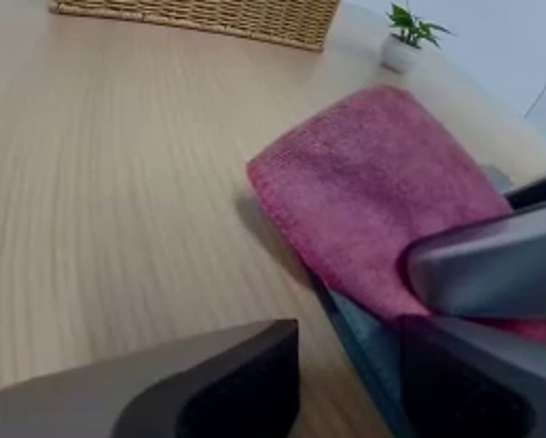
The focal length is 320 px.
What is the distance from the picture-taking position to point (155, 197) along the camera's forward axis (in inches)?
5.87

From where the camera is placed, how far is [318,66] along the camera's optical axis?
317mm

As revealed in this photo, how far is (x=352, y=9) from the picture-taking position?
69.6 cm

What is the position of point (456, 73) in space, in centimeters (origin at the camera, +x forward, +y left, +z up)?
(54.7, -38.3, 30.5)

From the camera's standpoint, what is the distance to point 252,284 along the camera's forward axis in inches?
5.27

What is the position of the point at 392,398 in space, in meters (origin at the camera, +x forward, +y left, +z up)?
(0.108, -0.041, -0.068)

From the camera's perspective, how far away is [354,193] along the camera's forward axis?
0.11m

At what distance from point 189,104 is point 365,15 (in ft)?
2.31

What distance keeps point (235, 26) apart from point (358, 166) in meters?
0.28

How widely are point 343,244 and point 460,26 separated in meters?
1.32

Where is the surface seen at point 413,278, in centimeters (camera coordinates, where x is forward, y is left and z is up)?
(10.6, -4.9, -2.2)

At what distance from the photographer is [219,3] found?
274 millimetres

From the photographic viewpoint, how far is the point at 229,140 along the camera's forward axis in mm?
190

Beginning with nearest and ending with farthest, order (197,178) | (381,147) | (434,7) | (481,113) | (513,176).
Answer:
(381,147) → (197,178) → (513,176) → (481,113) → (434,7)

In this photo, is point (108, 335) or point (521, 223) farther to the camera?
point (108, 335)

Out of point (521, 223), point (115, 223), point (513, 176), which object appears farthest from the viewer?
point (513, 176)

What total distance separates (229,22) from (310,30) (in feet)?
0.32

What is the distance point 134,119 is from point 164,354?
146 millimetres

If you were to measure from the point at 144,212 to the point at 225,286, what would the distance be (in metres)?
0.05

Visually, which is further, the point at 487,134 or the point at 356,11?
the point at 356,11

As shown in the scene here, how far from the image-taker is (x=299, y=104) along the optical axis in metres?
0.24

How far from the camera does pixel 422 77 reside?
1.390 feet

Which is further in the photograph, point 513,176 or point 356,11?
point 356,11
